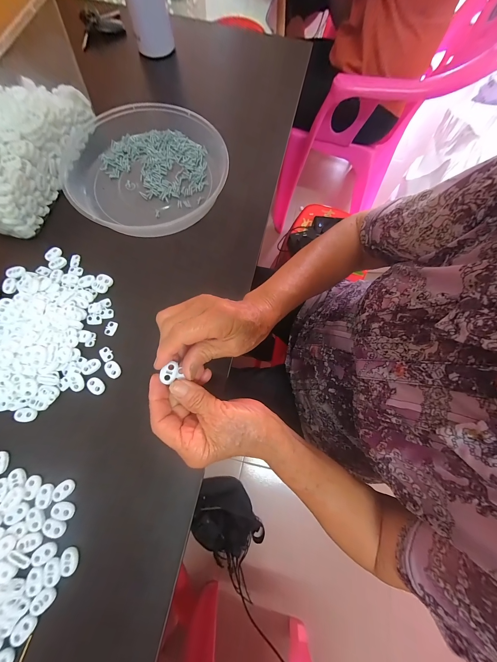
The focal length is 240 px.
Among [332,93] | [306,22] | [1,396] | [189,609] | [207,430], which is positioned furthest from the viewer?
[306,22]

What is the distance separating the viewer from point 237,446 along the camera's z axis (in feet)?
0.67

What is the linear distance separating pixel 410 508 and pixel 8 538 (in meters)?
0.39

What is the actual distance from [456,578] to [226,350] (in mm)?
253

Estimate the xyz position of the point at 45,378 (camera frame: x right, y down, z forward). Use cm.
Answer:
(-23.7, 5.6, 27.6)

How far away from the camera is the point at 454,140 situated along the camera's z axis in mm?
707

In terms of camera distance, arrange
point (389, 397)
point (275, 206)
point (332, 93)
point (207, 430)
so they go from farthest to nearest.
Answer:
1. point (275, 206)
2. point (332, 93)
3. point (389, 397)
4. point (207, 430)

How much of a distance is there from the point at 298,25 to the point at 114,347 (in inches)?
79.00

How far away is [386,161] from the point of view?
42.46 inches

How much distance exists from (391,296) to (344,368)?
0.373ft

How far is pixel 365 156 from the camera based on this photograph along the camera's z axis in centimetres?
96.0

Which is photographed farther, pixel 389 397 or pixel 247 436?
pixel 389 397

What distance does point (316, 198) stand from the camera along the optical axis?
4.912ft

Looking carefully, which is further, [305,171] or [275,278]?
[305,171]

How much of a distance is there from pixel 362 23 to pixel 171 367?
1.17 m

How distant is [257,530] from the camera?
34.31 inches

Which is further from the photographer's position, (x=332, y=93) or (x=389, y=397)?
(x=332, y=93)

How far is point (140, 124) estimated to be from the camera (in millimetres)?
400

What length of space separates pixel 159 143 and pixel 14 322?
354 millimetres

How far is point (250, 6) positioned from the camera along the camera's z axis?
789mm

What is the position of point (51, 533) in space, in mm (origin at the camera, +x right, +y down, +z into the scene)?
(-199, 205, 239)

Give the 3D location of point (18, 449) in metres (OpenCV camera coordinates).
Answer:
(-0.256, 0.132, 0.263)

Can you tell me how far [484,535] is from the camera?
0.17 m
